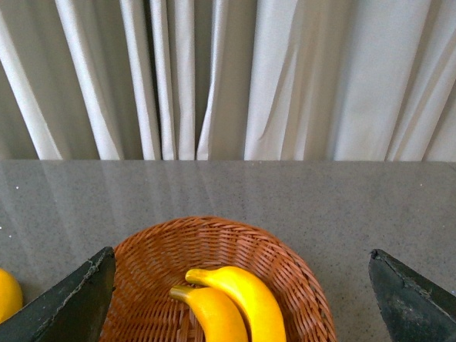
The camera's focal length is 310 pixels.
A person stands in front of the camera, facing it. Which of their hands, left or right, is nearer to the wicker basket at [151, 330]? Right.
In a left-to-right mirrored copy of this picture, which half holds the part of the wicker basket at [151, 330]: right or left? Right.
